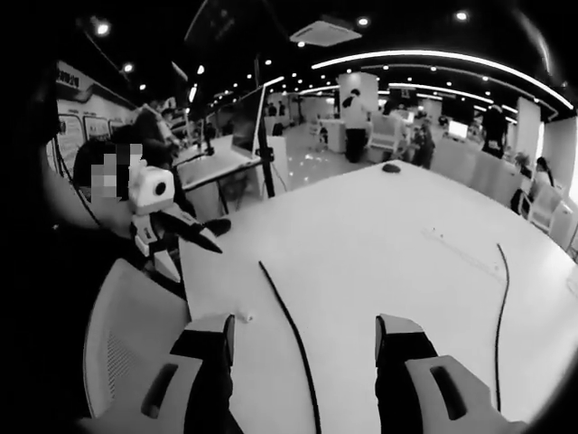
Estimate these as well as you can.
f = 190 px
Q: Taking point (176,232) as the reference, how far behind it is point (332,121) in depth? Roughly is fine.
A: 130 inches
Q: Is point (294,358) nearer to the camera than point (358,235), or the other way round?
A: point (294,358)
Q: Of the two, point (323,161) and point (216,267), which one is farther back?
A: point (323,161)
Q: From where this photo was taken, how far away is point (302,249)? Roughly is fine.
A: 17 inches
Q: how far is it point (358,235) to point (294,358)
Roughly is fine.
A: 13 inches
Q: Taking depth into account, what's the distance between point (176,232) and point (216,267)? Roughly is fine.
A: 6 inches
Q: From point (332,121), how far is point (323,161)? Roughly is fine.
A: 37 inches
